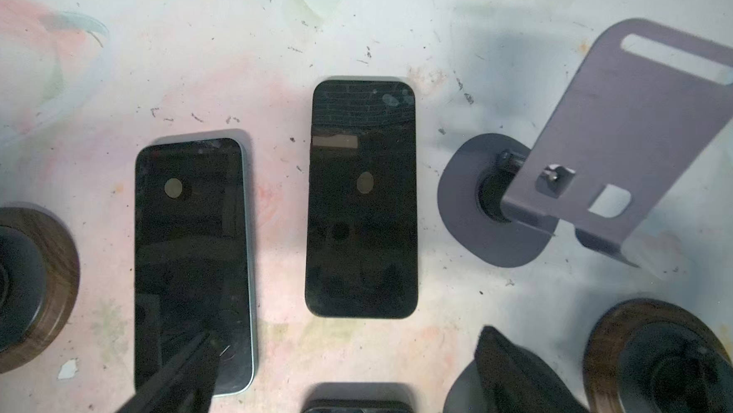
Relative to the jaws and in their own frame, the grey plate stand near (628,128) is 119 mm right, 54 mm up and 49 mm forward.
